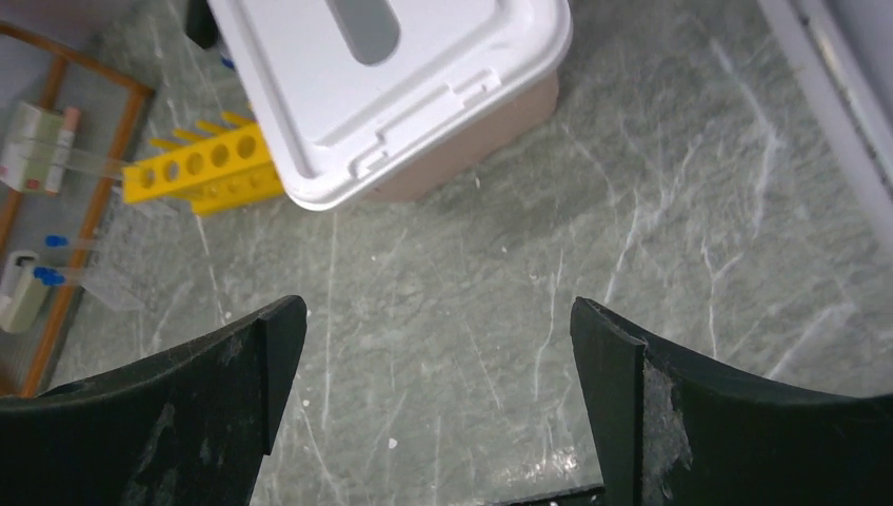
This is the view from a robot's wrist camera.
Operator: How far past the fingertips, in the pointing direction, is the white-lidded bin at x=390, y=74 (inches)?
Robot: 7.4 in
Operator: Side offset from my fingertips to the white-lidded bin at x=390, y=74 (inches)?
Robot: Left 1.4 in
